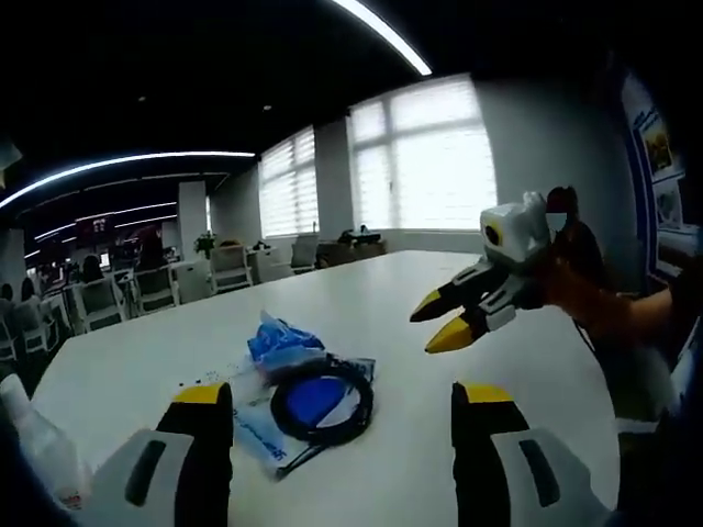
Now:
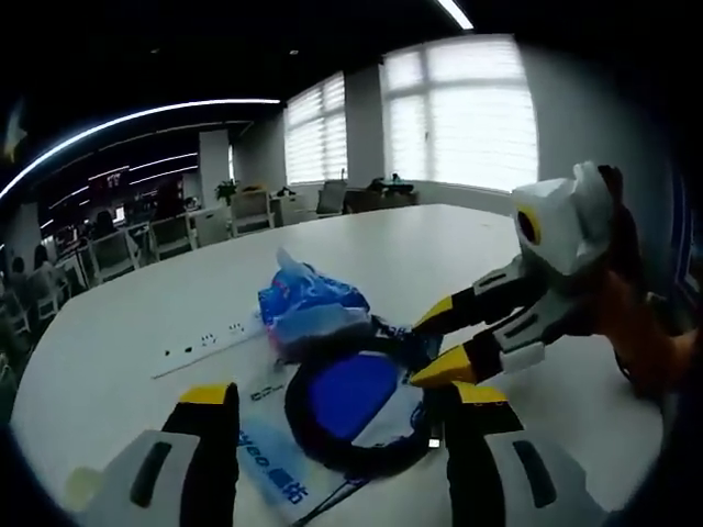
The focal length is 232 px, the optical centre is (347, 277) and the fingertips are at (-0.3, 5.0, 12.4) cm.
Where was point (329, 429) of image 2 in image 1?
[300, 419]
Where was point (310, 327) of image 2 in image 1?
[286, 360]
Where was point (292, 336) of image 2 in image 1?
[274, 366]
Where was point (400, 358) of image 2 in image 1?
[347, 378]
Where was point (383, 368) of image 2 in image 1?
[336, 385]
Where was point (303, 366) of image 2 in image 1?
[282, 384]
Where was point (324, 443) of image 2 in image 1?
[297, 426]
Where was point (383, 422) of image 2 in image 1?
[335, 414]
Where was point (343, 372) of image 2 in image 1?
[309, 388]
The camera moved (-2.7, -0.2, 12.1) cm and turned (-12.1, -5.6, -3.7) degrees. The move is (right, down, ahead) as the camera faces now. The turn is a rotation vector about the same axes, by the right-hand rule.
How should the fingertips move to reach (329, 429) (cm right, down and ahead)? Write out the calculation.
Same point in image 1: (300, 419)
Lens distortion: large, but it has little effect on this depth
Without the rotation = (300, 419) rotated by (12.1, 5.6, 3.7) degrees = (320, 355)
Disparity in y = 355 − 429 = -74 px
Pixels from centre = 355 − 277 = 78 px
Depth = (focal length × move down − pixels from centre × move ahead) ÷ disparity = (232 × (-0.2) − 78 × 12.1) ÷ (-74) = (-46.4 − 943.8) ÷ (-74) = -990.2 ÷ (-74) = 13.4 cm
Right of the camera ≈ -1.2 cm
Down from the camera ≈ 10.4 cm
Offset = (right, down, depth) − fingertips = (-1.2, 10.4, 13.4) − (-0.3, 5.0, 12.4) = (-0.9, 5.4, 1.0) cm
Is that point where the fingertips would close? no
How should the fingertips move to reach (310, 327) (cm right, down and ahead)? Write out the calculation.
Same point in image 1: (286, 360)
Lens distortion: too large to triangulate
Depth ≈ 20.8 cm
Right of the camera = (x − centre x) × depth ÷ focal length = (310 − 347) × 20.8 ÷ 232 = -3.3 cm
Down from the camera = (y − centre y) × depth ÷ focal length = (327 − 277) × 20.8 ÷ 232 = 4.5 cm
Offset = (right, down, depth) − fingertips = (-3.3, 4.5, 20.8) − (-0.3, 5.0, 12.4) = (-3.0, -0.5, 8.4) cm
Is that point where the fingertips would close? no
